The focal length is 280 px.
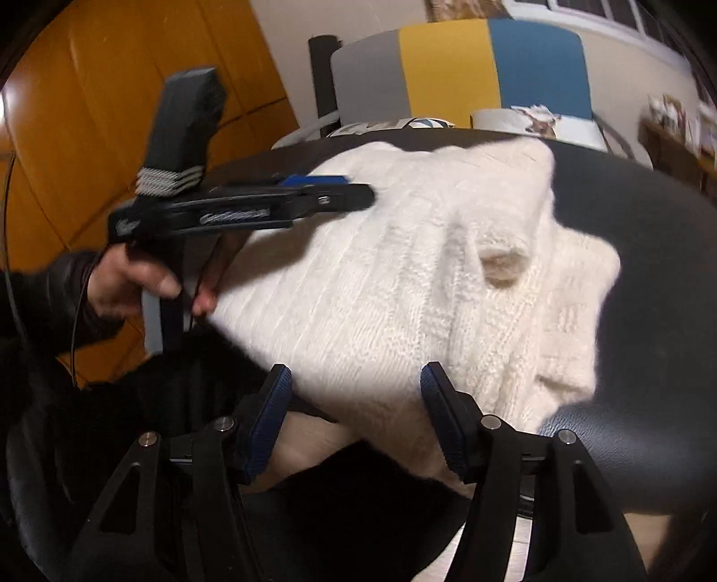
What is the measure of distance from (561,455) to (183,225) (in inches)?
7.10

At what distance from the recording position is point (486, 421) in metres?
0.074

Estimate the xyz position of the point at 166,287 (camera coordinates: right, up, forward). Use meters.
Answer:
(-0.117, 0.007, 0.143)

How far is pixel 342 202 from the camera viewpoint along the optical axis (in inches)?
6.36

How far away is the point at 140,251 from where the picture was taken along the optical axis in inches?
5.06

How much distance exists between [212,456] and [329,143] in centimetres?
66.3

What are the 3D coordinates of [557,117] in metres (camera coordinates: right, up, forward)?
(0.664, 0.589, 0.558)

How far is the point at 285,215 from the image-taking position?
13.5cm

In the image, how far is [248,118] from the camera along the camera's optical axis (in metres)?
1.242

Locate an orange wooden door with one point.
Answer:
[112,112]

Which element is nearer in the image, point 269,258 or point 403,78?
point 269,258

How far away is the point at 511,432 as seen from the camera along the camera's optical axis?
0.068 m

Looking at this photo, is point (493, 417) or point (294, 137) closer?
point (493, 417)

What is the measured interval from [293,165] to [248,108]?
45.70 inches

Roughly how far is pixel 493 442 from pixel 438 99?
1178 millimetres

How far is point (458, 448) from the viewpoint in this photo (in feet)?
0.235

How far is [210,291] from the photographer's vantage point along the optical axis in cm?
17.9
